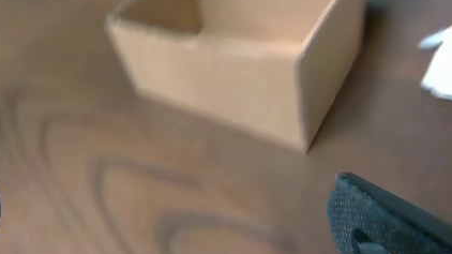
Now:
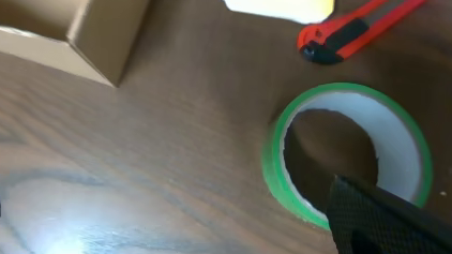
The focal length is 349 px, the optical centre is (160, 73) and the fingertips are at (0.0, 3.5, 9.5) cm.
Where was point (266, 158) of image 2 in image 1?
out of view
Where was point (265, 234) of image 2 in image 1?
out of view
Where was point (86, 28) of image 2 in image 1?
[310, 52]
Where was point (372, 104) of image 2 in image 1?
out of view
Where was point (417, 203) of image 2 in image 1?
out of view
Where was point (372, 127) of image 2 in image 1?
out of view
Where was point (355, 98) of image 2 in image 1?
out of view
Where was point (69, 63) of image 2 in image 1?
[269, 110]
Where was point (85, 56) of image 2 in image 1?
[300, 86]
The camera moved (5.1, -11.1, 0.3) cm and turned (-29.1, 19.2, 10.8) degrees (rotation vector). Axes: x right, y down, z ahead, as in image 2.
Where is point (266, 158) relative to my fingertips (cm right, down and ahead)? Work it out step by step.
Match in image 1: out of view, so can't triangulate
Depth by eye ≈ 24.2 cm
Right of the camera = (x - centre x) * depth / focal length = (266 - 160) * 24.2 / 349 = 7.4 cm
Down from the camera = (y - centre y) * depth / focal length = (158 - 73) * 24.2 / 349 = 5.9 cm
Offset = (right, down, depth) - fingertips = (7.4, 5.9, 24.2) - (0.0, 3.5, 9.5) = (7.4, 2.4, 14.7) cm
Would the fingertips close on that exact spot? no
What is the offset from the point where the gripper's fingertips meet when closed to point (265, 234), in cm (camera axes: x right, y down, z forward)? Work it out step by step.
Match in image 1: out of view, so can't triangulate
Depth by eye ≈ 24.3 cm
Right of the camera = (x - centre x) * depth / focal length = (265 - 160) * 24.3 / 349 = 7.3 cm
Down from the camera = (y - centre y) * depth / focal length = (234 - 73) * 24.3 / 349 = 11.2 cm
Offset = (right, down, depth) - fingertips = (7.3, 11.2, 24.3) - (0.0, 3.5, 9.5) = (7.3, 7.7, 14.8) cm
Would the fingertips close on that exact spot? no
